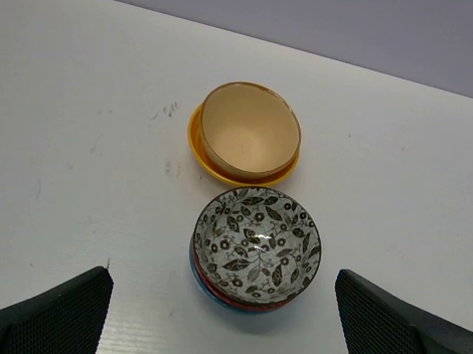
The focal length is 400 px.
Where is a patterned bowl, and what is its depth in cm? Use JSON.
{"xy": [257, 242], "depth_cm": 40.3}
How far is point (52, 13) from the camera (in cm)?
50.8
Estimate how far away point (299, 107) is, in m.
0.54
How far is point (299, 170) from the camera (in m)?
0.49
